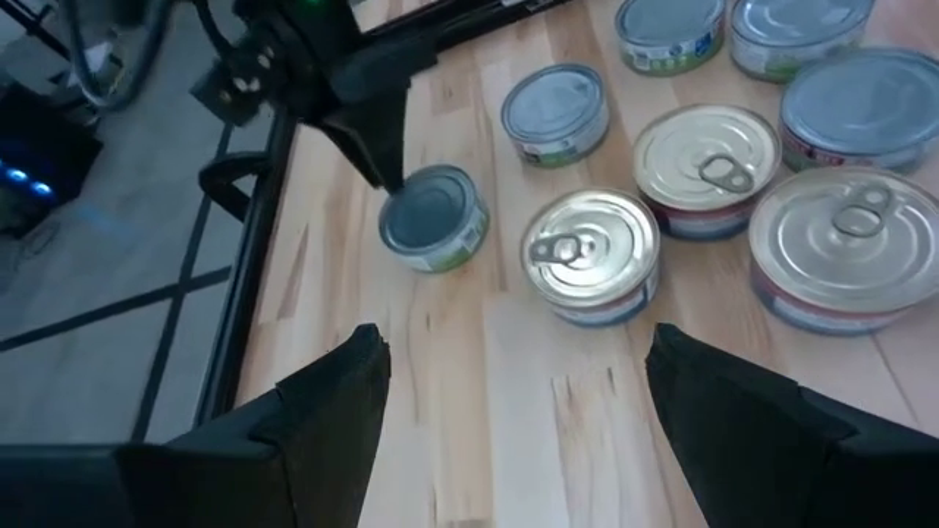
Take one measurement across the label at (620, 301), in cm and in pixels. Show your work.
Real size ≈ 5.8 cm
Edge pixels: (568, 322), (656, 288)
Size in the image = √((656 - 568)² + (322 - 288)²) = 94 px
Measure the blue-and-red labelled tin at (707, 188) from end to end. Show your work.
Real size ≈ 8.9 cm
Edge pixels: (707, 106), (707, 239)
Size in the image = 239 - 106 = 133 px
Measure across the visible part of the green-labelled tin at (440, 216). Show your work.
Real size ≈ 8.3 cm
Edge pixels: (399, 258), (473, 183)
Size in the image = √((473 - 399)² + (258 - 183)²) = 105 px
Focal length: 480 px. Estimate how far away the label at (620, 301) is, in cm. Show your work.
Depth = focal length · real size / size in the image = 480 · 5.8 / 94 = 29.6 cm
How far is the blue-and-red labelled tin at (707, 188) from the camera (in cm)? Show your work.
Depth = focal length · real size / size in the image = 480 · 8.9 / 133 = 32.1 cm
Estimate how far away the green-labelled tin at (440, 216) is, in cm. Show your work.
Depth = focal length · real size / size in the image = 480 · 8.3 / 105 = 37.9 cm
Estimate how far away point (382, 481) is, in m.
0.315
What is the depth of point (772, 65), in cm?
34.0
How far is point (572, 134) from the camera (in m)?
0.367
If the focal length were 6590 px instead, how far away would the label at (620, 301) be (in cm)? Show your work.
Depth = focal length · real size / size in the image = 6590 · 5.8 / 94 = 406.6 cm
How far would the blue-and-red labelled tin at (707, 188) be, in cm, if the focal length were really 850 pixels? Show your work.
Depth = focal length · real size / size in the image = 850 · 8.9 / 133 = 56.9 cm
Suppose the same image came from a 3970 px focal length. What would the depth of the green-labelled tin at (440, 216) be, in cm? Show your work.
Depth = focal length · real size / size in the image = 3970 · 8.3 / 105 = 313.8 cm
